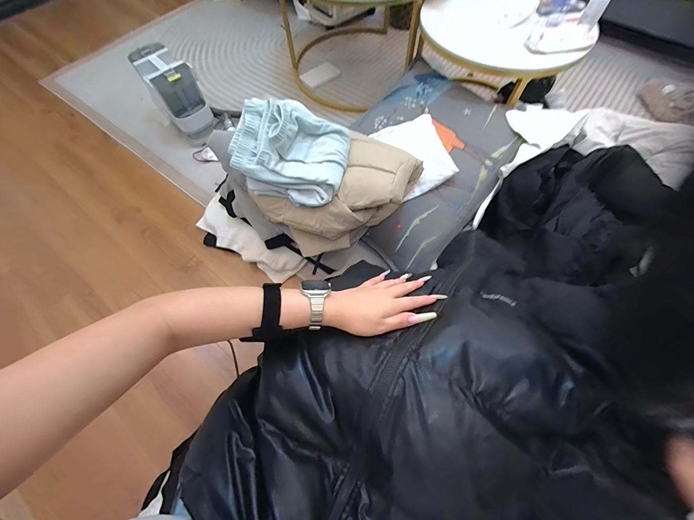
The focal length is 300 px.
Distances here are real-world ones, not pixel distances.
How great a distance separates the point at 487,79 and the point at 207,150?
1252 millimetres

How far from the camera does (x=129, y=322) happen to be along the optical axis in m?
0.286

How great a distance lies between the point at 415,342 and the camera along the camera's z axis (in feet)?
1.261

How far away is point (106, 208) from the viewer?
43.74 inches

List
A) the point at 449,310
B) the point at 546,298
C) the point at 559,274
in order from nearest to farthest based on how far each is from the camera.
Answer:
the point at 449,310 < the point at 546,298 < the point at 559,274

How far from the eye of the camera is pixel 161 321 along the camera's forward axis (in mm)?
304

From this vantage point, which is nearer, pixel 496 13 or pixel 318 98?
pixel 496 13

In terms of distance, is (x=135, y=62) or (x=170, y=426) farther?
(x=135, y=62)

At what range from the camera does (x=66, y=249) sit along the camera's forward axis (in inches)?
41.15

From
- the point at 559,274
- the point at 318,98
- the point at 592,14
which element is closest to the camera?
the point at 559,274

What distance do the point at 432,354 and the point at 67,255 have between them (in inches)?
51.06

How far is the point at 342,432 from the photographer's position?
362 millimetres

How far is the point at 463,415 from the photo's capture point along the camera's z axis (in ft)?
1.076

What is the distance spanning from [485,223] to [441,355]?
66.4 centimetres

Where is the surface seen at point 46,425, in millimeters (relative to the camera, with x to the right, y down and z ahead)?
(-219, 121, 216)

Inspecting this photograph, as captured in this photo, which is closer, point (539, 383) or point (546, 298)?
point (539, 383)

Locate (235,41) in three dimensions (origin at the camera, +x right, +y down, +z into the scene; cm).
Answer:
(-55.2, -108.6, 147.0)

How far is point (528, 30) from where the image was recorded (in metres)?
0.870

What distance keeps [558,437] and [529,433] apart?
0.130 feet

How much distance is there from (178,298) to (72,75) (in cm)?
156.4

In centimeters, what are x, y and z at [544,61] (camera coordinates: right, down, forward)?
(55.0, -55.3, 82.4)

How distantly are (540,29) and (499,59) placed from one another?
0.509 ft

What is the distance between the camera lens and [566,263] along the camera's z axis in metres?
0.726
